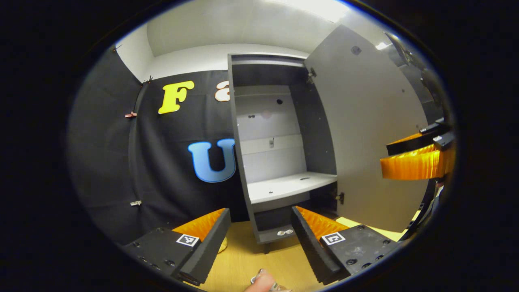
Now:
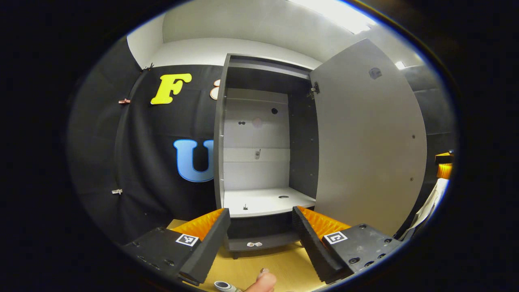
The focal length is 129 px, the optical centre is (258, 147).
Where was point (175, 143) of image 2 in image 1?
[189, 147]
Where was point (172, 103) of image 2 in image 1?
[180, 110]
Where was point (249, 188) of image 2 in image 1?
[269, 178]
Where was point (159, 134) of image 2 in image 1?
[172, 140]
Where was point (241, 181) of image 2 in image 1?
[261, 171]
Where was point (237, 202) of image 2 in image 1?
[262, 190]
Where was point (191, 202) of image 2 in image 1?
[213, 202]
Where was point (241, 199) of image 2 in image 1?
[265, 186]
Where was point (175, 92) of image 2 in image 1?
[181, 100]
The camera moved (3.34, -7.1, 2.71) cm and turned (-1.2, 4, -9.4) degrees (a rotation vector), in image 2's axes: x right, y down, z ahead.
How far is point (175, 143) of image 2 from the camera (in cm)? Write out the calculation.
Match in image 1: (189, 147)
Lens distortion: too large to triangulate
Depth ≈ 70.3 cm
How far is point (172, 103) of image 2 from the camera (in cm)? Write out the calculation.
Match in image 1: (180, 110)
Lens distortion: too large to triangulate
Depth ≈ 71.0 cm
